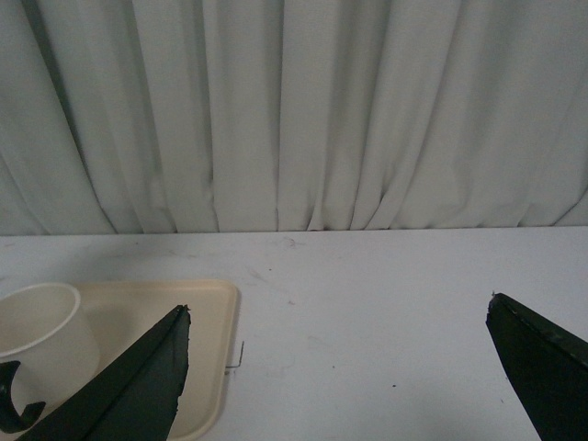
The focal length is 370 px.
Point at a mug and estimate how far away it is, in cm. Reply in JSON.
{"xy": [50, 353], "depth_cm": 31.7}
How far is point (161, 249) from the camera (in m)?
0.59
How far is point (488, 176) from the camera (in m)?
0.56
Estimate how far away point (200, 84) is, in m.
0.48
